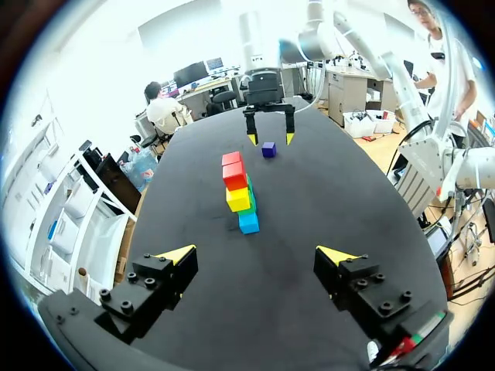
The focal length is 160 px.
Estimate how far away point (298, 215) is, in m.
0.302
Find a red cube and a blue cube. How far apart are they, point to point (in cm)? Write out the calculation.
Red cube: pixel (234, 174), depth ≈ 23.6 cm
Blue cube: pixel (248, 220), depth ≈ 28.0 cm
Offset in the image plane ≈ 7.9 cm
Depth offset = 28.0 - 23.6 = 4.4 cm
Total distance = sqrt(offset in the image plane^2 + depth offset^2) = sqrt(7.9^2 + 4.4^2) = 9.0 cm
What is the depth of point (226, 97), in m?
1.822
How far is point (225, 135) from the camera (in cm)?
58.1
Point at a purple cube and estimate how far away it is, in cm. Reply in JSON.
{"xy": [268, 148], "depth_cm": 41.6}
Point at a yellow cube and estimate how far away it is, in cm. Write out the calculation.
Pixel: (237, 199)
Edge pixels: (227, 200), (249, 198)
Size in pixels = sqrt((249 - 227)^2 + (200 - 198)^2) = 22 px
True size ≈ 3.4 cm
Distance = focal length * true size / size in pixels = 160 * 3.4 / 22 = 24.7 cm
